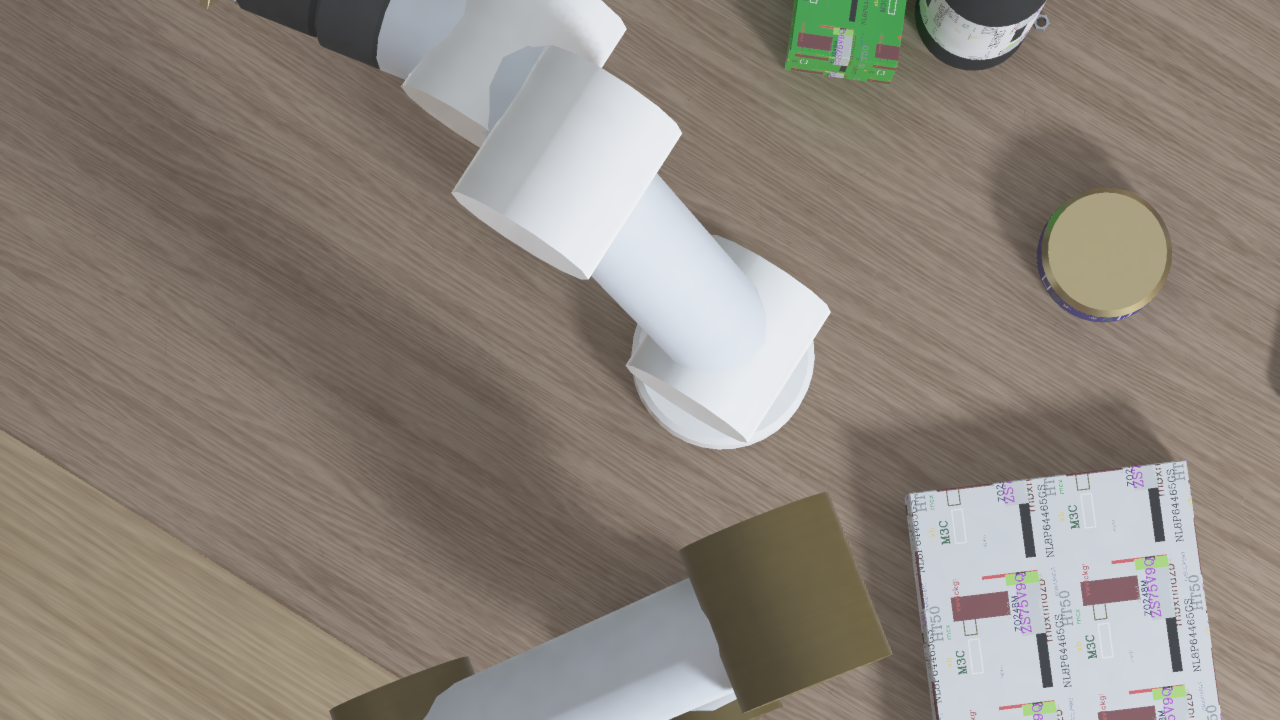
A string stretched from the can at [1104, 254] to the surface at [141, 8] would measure 2.1 feet.
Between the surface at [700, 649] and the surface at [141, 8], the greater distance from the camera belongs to the surface at [141, 8].
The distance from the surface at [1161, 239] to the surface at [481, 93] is 1.9 feet.
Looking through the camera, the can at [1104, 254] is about 8.9 feet away.
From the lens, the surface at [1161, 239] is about 8.9 feet away.
